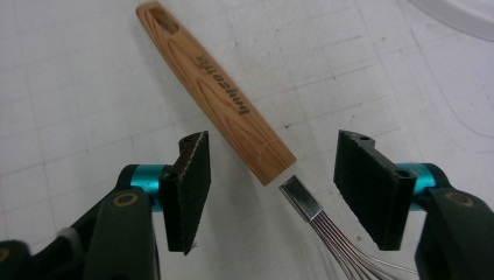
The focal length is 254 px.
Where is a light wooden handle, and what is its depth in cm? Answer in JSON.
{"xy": [225, 88], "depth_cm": 12.1}
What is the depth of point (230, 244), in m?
0.13
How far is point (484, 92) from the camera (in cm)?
14.5
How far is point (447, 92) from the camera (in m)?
0.14
